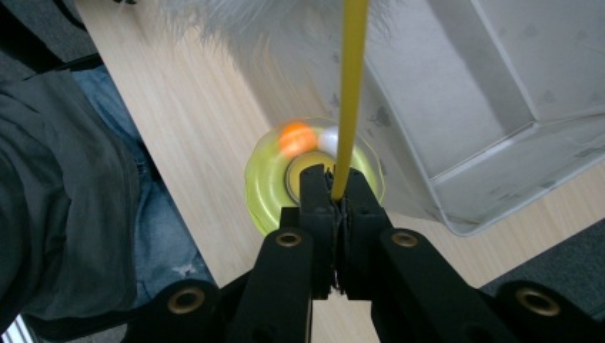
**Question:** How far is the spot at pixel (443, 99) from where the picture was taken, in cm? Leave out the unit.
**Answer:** 45.2

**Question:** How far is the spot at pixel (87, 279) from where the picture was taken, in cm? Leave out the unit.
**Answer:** 43.9

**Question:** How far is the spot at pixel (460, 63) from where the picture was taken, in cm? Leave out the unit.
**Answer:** 45.4

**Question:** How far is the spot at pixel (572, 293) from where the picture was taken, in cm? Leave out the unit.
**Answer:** 107.2

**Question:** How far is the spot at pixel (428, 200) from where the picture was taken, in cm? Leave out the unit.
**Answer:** 26.2

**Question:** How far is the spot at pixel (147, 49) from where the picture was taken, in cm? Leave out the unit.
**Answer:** 44.9

